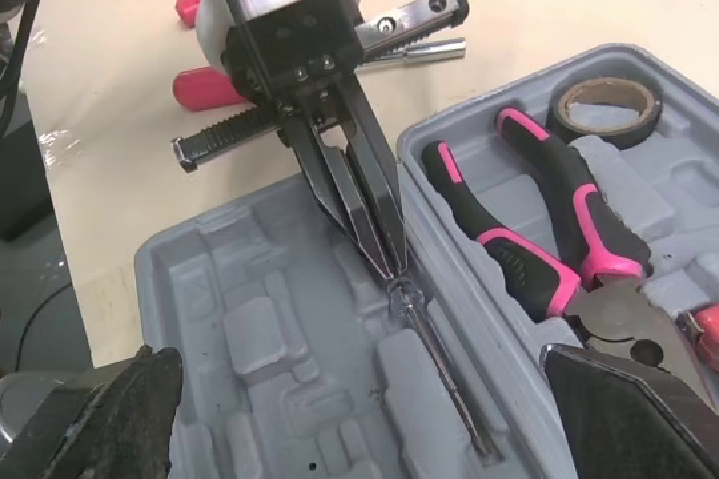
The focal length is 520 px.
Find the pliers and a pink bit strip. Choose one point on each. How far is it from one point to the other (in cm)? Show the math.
Pliers: at (615, 321), depth ≈ 17.2 cm
Pink bit strip: at (569, 281), depth ≈ 17.8 cm
Difference in the image plane ≈ 1.9 cm
Depth difference = 17.8 - 17.2 = 0.6 cm
Total distance = √(difference in the image plane² + depth difference²) = √(1.9² + 0.6²) = 2.0 cm
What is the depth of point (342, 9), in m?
0.170
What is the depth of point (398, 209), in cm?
19.4
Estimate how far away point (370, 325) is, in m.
0.203
